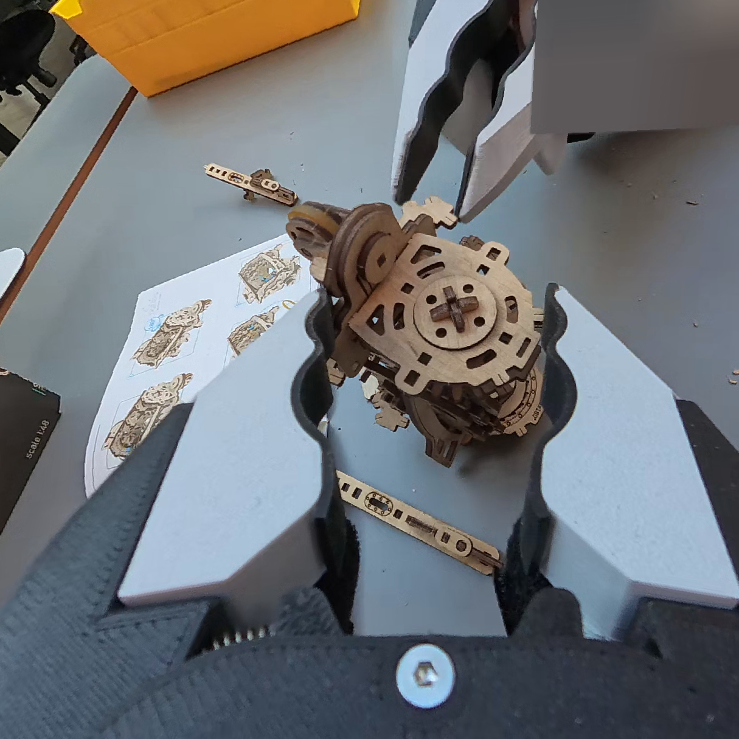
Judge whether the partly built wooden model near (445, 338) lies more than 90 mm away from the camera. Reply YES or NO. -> YES.
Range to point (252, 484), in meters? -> Maybe 0.081 m.
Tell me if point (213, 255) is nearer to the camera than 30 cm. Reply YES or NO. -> NO.
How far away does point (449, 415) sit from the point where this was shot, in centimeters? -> It's about 16.7 cm away.
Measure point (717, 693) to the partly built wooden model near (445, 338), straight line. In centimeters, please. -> About 9.7 cm, straight-line.
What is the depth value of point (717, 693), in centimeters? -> About 5.0 cm.
